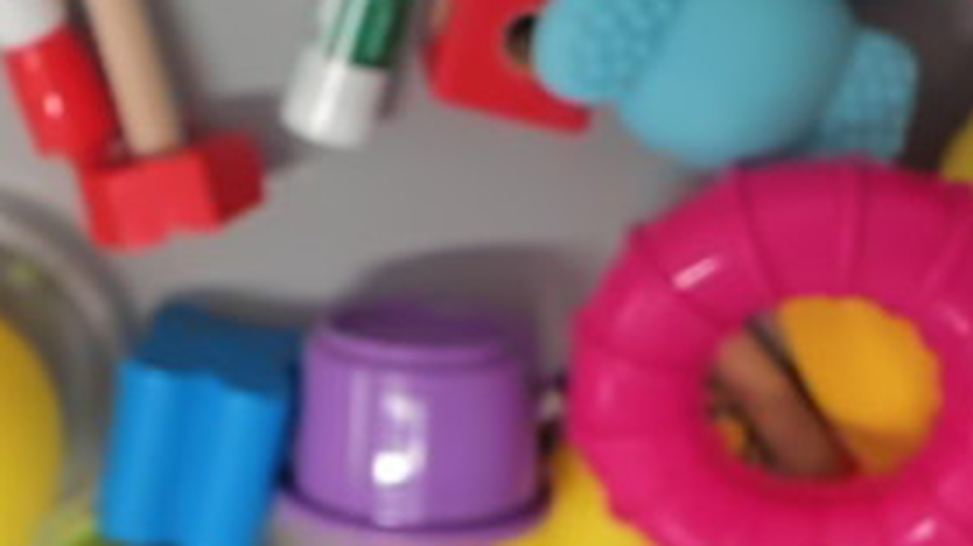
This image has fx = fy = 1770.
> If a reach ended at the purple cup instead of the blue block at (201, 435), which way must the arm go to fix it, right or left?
left
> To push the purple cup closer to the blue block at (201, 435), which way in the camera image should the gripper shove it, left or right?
left
